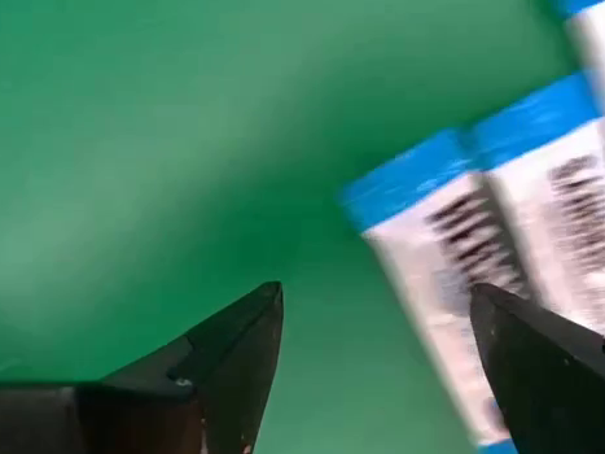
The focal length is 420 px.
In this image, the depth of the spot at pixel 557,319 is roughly 3.0 inches.
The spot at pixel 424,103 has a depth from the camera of 4.1 inches.
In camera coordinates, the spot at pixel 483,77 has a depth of 4.0 inches.
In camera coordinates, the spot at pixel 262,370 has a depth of 3.5 inches.
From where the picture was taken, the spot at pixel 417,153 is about 4.2 inches away.
